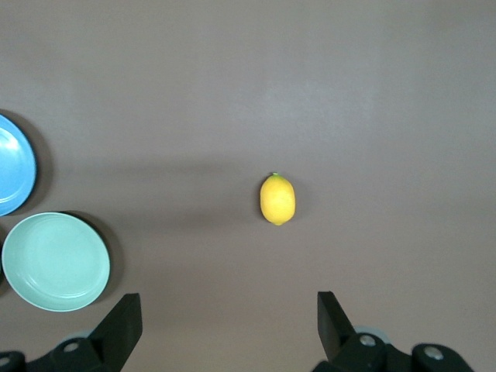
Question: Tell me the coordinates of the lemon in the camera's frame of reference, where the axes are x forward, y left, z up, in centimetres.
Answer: (51.1, -4.7, -2.4)

